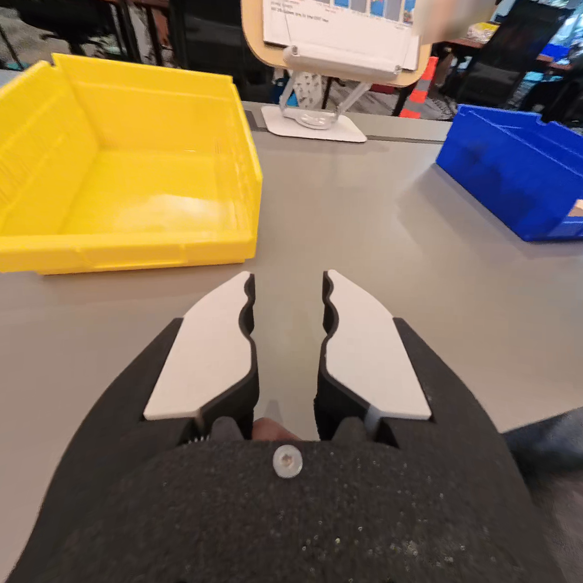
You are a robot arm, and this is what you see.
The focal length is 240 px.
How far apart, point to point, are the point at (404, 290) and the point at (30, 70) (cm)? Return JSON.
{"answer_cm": 46.0}

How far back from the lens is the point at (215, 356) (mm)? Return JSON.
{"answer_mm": 77}

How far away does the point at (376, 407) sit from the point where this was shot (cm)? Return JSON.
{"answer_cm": 6.3}

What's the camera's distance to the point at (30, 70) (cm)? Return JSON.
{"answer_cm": 25.2}

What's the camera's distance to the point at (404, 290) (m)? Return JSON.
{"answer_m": 0.282}

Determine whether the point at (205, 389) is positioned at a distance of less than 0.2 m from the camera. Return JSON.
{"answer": true}

